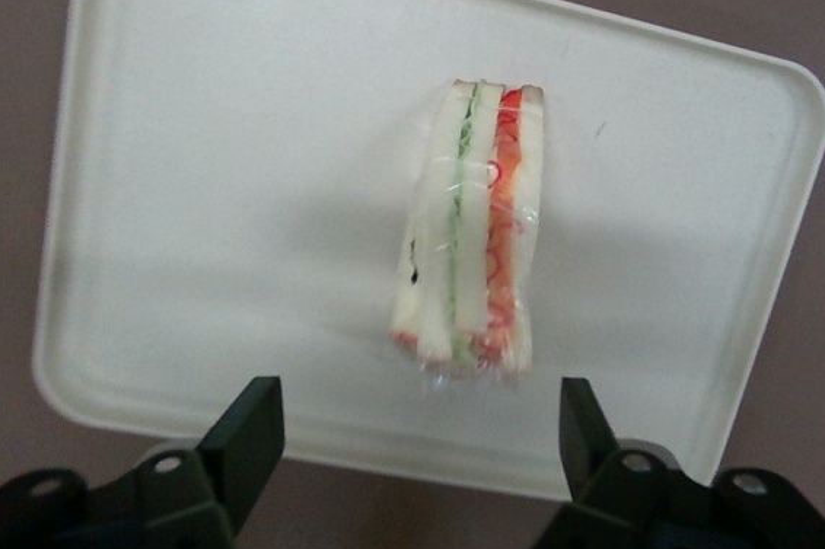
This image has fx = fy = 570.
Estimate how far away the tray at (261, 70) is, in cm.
30.2
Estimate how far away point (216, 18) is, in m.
0.272
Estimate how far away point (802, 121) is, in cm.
30.4
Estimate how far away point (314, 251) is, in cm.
29.6
